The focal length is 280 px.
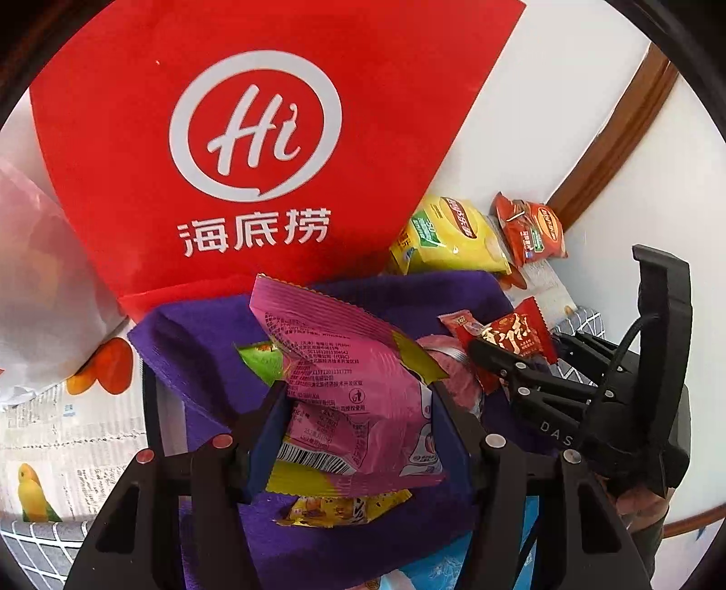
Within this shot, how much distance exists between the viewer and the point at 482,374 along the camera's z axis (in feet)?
0.62

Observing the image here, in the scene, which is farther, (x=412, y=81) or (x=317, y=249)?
(x=317, y=249)

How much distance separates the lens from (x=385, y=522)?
155 mm

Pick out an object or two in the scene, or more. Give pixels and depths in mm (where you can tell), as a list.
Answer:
- purple felt basket (198, 345): 184 mm
- yellow packet (336, 509)
- pink snack packet (345, 386): 102 mm

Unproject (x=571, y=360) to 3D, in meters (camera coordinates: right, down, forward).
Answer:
(0.165, 0.035, 0.168)

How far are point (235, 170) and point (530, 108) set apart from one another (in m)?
0.38

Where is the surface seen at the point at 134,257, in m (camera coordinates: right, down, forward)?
(-0.137, -0.036, 0.128)

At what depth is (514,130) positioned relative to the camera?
27.4cm

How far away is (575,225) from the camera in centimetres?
44.4

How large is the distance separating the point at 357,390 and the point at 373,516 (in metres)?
0.11

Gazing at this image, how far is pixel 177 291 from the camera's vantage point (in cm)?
16.8

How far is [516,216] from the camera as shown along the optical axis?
0.37m

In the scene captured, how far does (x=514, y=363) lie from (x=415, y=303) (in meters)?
0.12

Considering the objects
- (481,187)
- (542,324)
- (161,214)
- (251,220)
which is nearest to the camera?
(161,214)

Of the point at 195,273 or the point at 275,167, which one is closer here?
the point at 275,167

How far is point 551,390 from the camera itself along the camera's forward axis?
0.13 meters

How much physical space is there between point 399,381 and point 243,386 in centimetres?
12.9

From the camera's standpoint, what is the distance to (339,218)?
17.2cm
